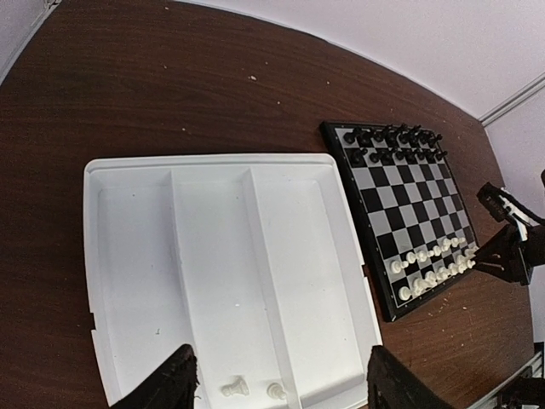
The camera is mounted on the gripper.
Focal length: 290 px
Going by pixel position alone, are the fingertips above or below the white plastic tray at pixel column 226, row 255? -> The fingertips appear below the white plastic tray at pixel column 226, row 255 in the picture.
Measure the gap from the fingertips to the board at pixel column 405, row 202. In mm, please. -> 361 millimeters from the fingertips.
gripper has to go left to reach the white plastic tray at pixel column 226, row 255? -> Yes
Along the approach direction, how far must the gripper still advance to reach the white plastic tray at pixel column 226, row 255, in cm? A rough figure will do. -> 18 centimeters.
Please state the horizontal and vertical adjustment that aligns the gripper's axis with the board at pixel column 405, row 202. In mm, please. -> The in-plane displacement from the gripper axis to the board at pixel column 405, row 202 amounts to 181 millimeters to the right and 63 millimeters down.
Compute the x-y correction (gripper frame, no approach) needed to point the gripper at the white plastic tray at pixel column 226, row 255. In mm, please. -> Go 58 millimeters to the left and 68 millimeters down.
